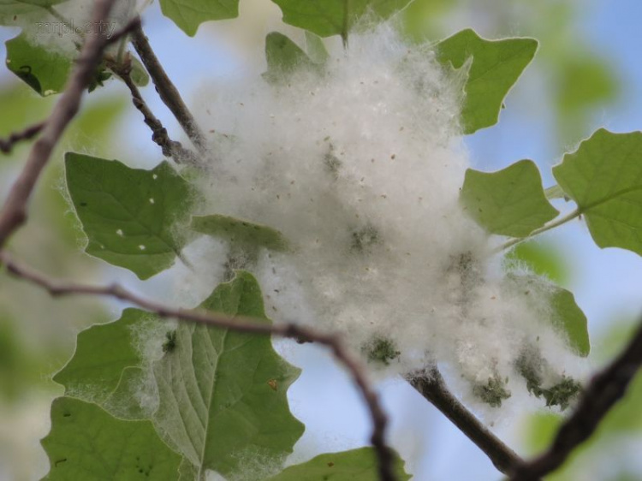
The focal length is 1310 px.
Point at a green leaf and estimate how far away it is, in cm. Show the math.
Position in the image: (225, 388)
Endpoints: (225, 475), (237, 271)
Size in the image = √((237 − 225)² + (475 − 271)²) = 204 px
Real size ≈ 6.0 cm
Distance = focal length × real size ÷ size in the image = 1310 × 6.0 ÷ 204 = 38.5 cm
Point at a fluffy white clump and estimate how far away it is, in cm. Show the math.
Position in the image: (368, 209)
Endpoints: (260, 78), (494, 376)
Size in the image = √((494 − 260)² + (376 − 78)²) = 379 px
Real size ≈ 11.9 cm
Distance = focal length × real size ÷ size in the image = 1310 × 11.9 ÷ 379 = 41.1 cm
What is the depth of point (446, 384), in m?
0.414
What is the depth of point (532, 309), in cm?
42.0
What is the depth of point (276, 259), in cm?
41.1
